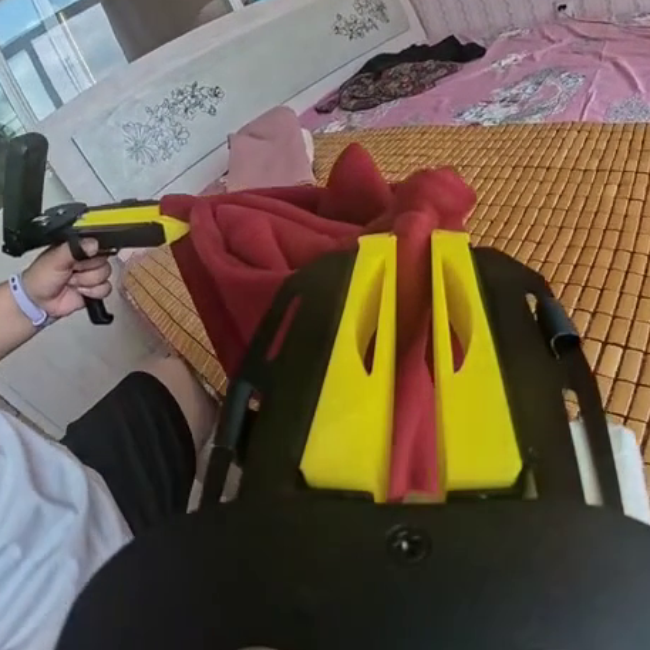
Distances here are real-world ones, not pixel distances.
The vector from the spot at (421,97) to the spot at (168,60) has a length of 0.91 meters.
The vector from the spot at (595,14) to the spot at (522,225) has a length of 1.50 meters.
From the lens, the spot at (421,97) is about 1.12 meters away.
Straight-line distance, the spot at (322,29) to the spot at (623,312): 1.69 meters.
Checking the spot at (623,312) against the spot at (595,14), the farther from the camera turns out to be the spot at (595,14).
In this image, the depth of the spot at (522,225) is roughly 0.54 meters.
